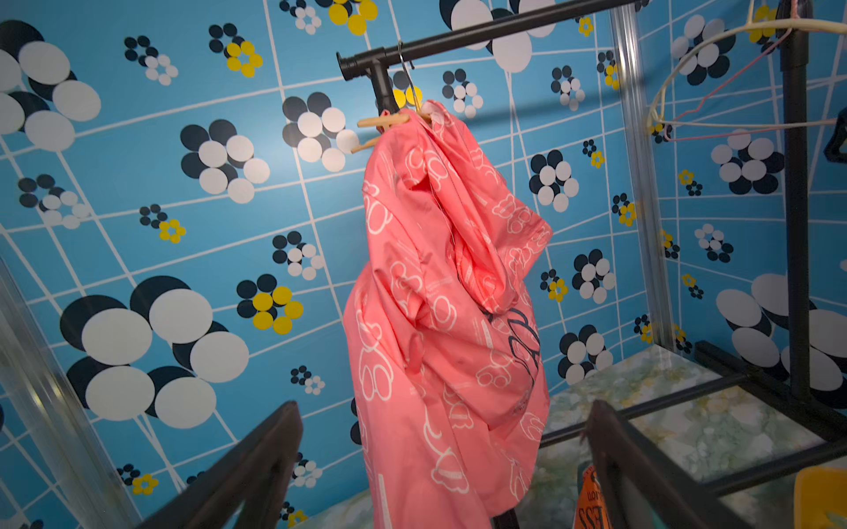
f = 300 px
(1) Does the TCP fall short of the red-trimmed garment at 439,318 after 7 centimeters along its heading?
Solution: Yes.
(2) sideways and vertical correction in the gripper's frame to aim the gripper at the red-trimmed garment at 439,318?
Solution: 0.2 centimeters to the right and 7.8 centimeters down.
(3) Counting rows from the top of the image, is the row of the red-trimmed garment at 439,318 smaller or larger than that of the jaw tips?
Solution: Smaller.
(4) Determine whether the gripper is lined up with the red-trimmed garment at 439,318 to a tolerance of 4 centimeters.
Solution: No.
